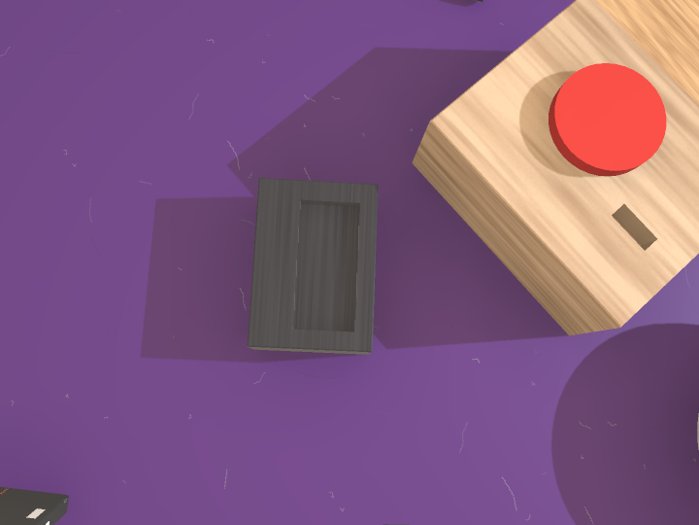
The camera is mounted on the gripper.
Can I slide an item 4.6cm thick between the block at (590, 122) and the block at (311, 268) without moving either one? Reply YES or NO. NO
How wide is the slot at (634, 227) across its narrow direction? 0.7cm
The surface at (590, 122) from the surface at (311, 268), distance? 11.1cm
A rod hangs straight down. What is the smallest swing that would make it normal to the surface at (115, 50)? 0 degrees
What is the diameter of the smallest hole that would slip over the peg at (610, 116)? 3.9cm
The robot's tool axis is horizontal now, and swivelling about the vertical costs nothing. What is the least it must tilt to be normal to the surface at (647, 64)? 90 degrees
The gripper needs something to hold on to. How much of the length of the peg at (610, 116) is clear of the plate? 0.6cm
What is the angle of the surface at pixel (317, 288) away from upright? 90 degrees
